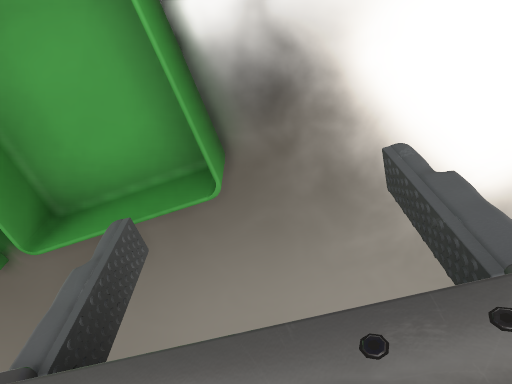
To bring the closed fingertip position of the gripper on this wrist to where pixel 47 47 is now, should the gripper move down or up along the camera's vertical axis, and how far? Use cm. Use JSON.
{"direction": "up", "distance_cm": 8.4}

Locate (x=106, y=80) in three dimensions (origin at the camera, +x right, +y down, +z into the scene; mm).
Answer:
(-86, -64, 203)

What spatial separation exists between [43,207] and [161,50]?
0.479 feet

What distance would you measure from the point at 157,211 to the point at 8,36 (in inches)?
4.85

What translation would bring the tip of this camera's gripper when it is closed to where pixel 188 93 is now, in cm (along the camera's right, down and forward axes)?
(-3.5, -5.5, 2.7)

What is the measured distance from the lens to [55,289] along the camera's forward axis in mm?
285

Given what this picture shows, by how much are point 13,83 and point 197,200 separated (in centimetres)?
12.6

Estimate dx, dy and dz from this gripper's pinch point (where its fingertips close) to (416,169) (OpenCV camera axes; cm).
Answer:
(5.5, -1.2, -3.3)

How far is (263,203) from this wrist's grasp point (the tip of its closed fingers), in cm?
9.5

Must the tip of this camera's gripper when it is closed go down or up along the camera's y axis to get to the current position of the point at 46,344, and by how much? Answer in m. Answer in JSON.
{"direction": "down", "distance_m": 0.039}

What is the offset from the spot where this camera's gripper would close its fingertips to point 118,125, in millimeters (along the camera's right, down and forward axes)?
(-84, -45, 62)

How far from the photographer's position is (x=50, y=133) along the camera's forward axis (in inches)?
8.58

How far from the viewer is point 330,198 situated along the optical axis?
0.815 feet

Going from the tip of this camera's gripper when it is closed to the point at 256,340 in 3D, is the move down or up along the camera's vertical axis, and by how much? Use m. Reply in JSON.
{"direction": "down", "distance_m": 0.023}

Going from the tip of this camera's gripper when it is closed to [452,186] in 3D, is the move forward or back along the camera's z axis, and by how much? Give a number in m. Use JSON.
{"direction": "back", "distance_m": 0.048}

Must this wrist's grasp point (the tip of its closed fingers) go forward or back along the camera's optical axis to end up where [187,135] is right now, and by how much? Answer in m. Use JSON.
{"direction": "forward", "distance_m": 0.066}

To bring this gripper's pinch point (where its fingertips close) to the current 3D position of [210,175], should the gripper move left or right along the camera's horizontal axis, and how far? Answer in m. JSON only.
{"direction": "left", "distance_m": 0.028}

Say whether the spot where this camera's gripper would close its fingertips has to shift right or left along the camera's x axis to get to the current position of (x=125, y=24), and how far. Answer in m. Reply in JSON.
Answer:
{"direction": "left", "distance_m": 0.070}

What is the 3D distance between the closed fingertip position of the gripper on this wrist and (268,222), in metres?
0.105

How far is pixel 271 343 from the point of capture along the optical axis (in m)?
0.064
